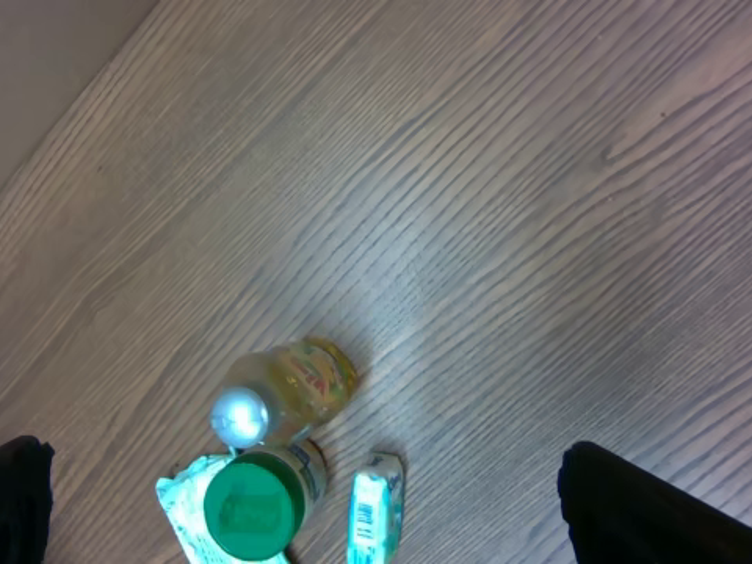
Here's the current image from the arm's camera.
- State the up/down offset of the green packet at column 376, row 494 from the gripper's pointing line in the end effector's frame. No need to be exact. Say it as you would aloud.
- down: eight inches
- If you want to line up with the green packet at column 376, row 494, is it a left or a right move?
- right
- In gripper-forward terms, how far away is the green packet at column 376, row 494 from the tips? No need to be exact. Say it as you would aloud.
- seven inches
